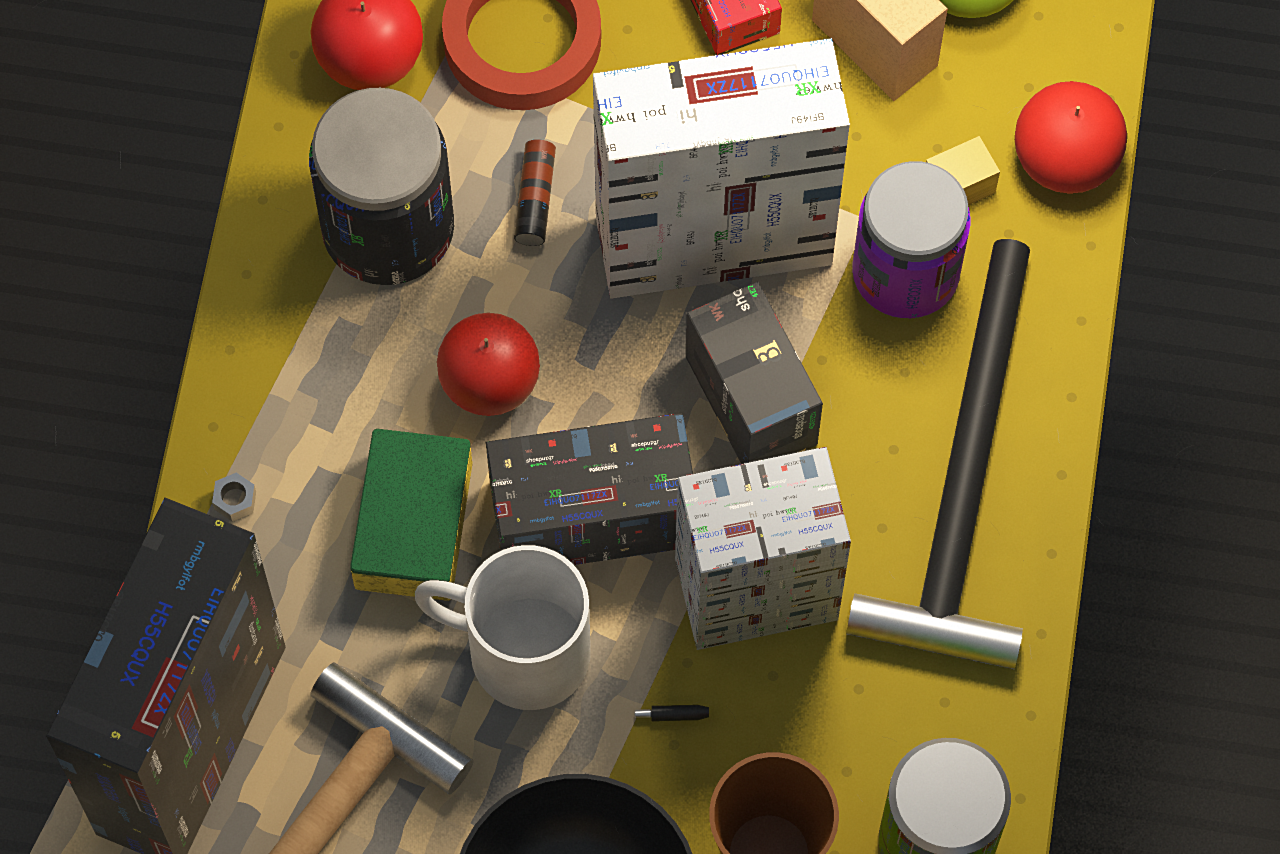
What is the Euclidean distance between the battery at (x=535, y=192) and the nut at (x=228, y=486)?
Approximately 0.29 m.
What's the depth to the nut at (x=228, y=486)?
Depth: 2.43 m.
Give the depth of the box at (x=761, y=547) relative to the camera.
Approximately 2.27 m.
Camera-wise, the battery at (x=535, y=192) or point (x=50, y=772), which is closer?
The battery at (x=535, y=192), it seems.
